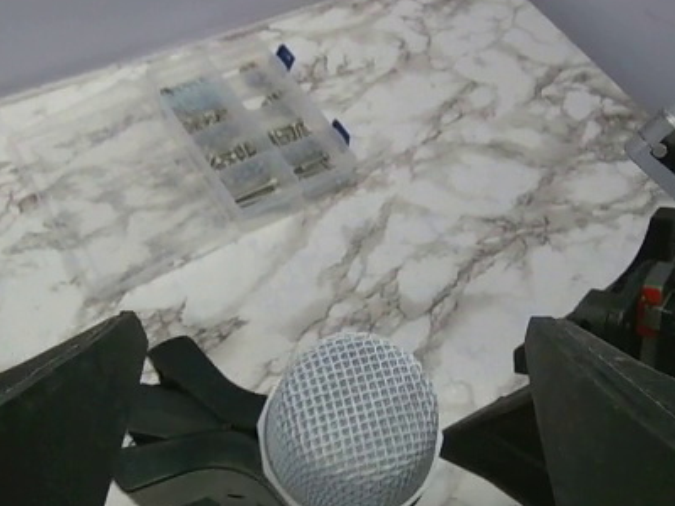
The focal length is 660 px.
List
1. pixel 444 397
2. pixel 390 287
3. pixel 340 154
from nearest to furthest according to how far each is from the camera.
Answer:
1. pixel 444 397
2. pixel 390 287
3. pixel 340 154

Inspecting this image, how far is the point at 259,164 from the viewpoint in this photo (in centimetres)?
66.1

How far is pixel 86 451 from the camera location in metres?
0.120

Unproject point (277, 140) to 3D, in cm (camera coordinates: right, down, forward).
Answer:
(-6.1, -11.5, 68.0)

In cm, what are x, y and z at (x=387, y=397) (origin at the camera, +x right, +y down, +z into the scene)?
(1.2, 3.5, 16.1)

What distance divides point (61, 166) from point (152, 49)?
0.594 feet

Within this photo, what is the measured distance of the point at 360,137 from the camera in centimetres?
70.8

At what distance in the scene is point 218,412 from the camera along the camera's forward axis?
0.209 metres

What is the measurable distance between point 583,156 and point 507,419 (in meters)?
0.537

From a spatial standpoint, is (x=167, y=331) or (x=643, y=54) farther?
(x=643, y=54)

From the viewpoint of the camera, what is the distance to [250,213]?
2.078ft

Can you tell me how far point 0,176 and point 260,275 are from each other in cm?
26.2

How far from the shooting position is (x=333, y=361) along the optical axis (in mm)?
166

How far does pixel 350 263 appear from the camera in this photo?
62.5 cm

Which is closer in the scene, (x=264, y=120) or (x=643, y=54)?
(x=264, y=120)

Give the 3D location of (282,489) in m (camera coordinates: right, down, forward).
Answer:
(-0.014, 0.059, 0.166)

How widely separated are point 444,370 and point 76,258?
33.9cm

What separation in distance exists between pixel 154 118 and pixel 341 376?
580 mm

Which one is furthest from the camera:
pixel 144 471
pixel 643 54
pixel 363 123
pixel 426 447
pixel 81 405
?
pixel 643 54

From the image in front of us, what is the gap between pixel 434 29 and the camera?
81.7 centimetres

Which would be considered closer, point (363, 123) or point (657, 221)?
point (657, 221)

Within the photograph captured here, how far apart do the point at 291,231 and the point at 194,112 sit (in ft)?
0.562

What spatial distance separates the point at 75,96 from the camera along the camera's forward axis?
688mm
